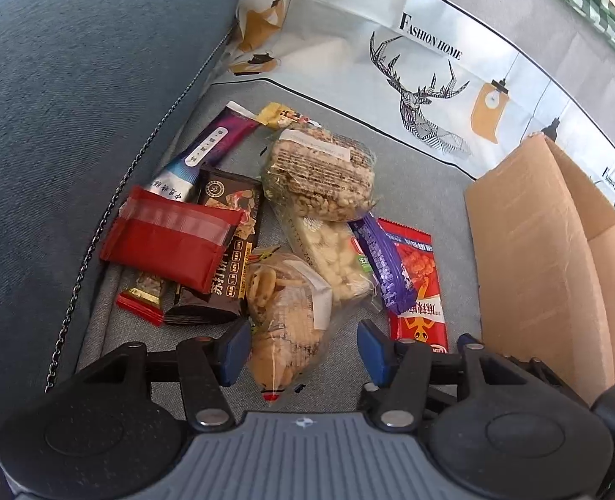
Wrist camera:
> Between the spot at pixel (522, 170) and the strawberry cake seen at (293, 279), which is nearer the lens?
not in view
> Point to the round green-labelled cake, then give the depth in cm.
not found
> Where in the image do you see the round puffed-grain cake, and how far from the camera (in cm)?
(320, 176), 21.1cm
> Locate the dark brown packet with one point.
(228, 245)
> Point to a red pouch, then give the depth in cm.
(168, 237), 17.9cm
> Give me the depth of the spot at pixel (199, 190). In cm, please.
~21.7cm
